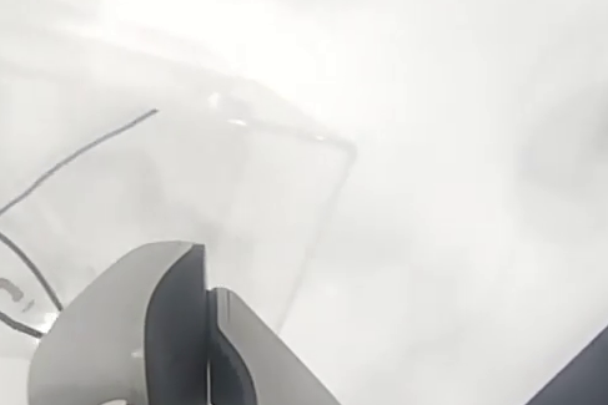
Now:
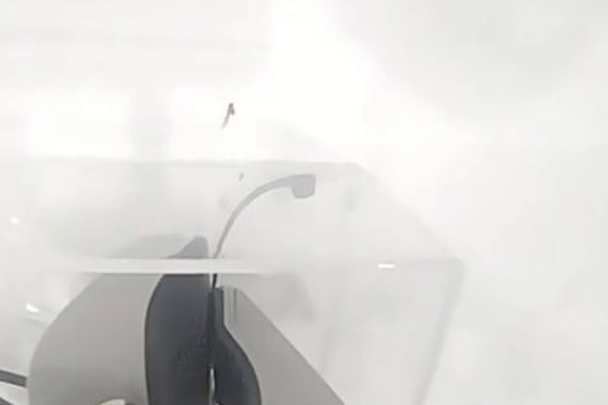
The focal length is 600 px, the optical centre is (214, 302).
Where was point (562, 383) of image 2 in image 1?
[397, 251]
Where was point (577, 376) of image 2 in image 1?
[408, 246]
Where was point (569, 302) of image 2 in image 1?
[400, 178]
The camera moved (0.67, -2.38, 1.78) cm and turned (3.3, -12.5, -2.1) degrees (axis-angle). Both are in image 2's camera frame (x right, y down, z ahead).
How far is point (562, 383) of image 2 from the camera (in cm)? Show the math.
Match in image 1: (397, 251)
Lens distortion: too large to triangulate
Depth ≈ 15.5 cm
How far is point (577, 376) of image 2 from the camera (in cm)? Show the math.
Match in image 1: (408, 246)
Lens distortion: too large to triangulate
Depth ≈ 15.4 cm
